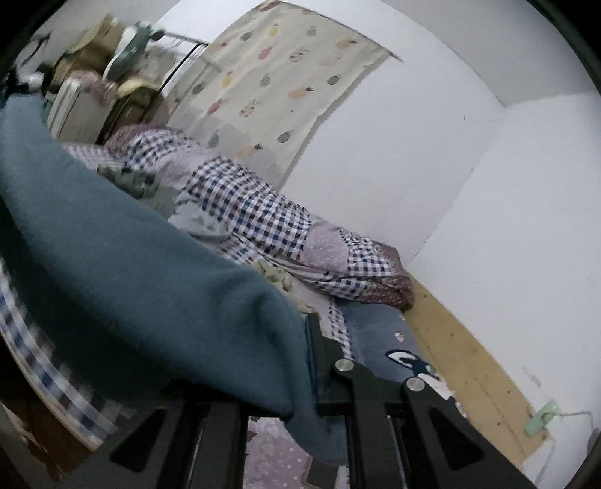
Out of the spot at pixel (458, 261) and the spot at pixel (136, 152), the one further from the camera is the spot at pixel (458, 261).
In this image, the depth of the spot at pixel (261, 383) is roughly 6.3 cm.
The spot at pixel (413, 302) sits 121.1 cm from the camera.
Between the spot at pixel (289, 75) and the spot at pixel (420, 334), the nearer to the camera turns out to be the spot at pixel (420, 334).
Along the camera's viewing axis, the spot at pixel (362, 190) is 147.0 cm out.
